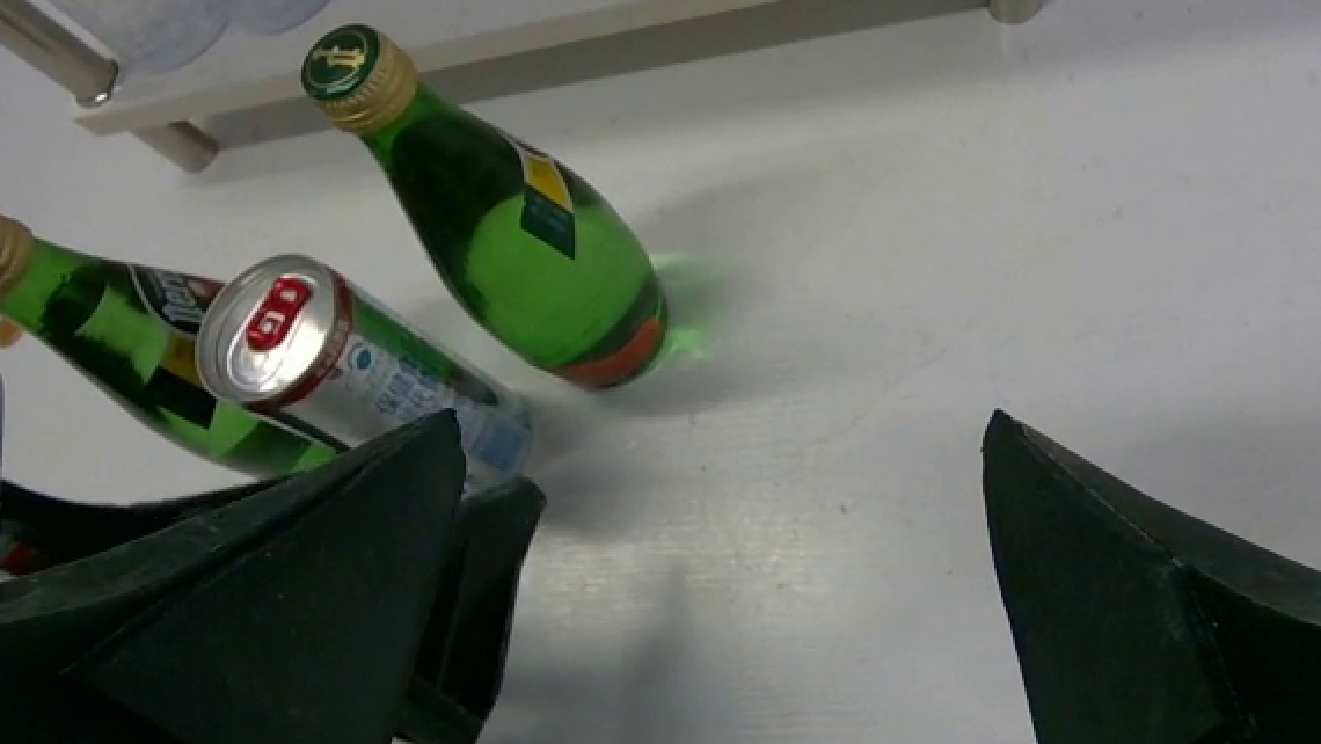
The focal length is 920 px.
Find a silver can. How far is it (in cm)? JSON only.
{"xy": [297, 344], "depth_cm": 28.1}
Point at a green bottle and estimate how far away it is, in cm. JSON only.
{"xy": [529, 246], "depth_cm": 30.5}
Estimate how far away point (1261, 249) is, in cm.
34.4
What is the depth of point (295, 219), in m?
0.488
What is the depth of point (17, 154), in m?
0.577
